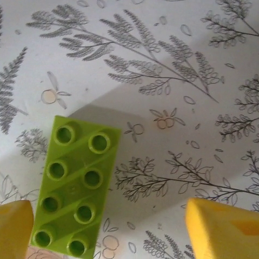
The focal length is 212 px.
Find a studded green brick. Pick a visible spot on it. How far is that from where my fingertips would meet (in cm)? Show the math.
Where the fingertips would meet: pixel (109, 209), depth ~ 9.3 cm
Studded green brick: pixel (75, 194), depth ~ 9.6 cm
Forward = object depth - fingertip depth = 9.6 - 9.3 = 0.3 cm
Right of the fingertips ~ -1.5 cm
Down from the fingertips ~ -0.6 cm
Straight-line distance = sqrt(forward**2 + right**2 + down**2) = sqrt(0.3**2 + (-1.5)**2 + (-0.6)**2) = 1.6 cm
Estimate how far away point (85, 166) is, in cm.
9.5
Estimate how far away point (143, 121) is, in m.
0.113
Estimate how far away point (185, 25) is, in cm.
11.1
